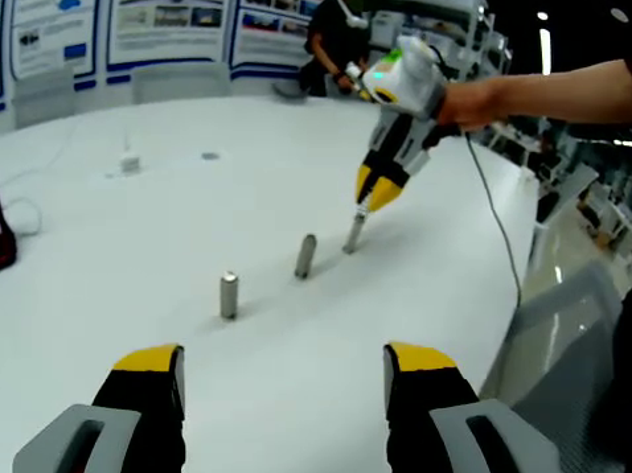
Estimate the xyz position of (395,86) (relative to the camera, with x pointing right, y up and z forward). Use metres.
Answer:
(0.083, 0.145, 0.241)

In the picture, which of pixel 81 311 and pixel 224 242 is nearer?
pixel 81 311

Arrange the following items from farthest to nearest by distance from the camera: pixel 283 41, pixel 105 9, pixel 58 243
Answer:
pixel 283 41 → pixel 105 9 → pixel 58 243

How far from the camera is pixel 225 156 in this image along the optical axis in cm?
53.5

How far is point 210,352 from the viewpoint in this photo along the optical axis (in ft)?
0.724

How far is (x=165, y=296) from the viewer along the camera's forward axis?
0.251 m

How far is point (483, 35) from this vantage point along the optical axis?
189.1 centimetres

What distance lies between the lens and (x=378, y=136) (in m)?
0.322

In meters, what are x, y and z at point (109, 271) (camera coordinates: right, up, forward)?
(-0.228, -0.044, 0.250)

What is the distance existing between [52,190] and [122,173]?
5.62 inches

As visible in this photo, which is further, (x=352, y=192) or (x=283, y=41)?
(x=283, y=41)

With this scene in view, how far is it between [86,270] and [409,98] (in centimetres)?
39.8

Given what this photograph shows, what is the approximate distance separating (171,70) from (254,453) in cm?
113.8

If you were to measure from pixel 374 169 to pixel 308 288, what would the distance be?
0.159 meters

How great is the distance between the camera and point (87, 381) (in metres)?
0.154

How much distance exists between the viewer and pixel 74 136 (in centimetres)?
49.8

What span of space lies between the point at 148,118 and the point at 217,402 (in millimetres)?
804

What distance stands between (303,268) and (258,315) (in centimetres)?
7.4

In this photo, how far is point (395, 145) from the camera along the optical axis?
12.25 inches

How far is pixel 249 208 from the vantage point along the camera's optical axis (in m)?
0.409

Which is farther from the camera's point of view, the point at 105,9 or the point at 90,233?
the point at 105,9

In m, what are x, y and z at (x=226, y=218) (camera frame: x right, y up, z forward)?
(-0.124, 0.024, 0.377)

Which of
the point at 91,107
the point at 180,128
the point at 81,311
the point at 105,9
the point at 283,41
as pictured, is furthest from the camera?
the point at 283,41
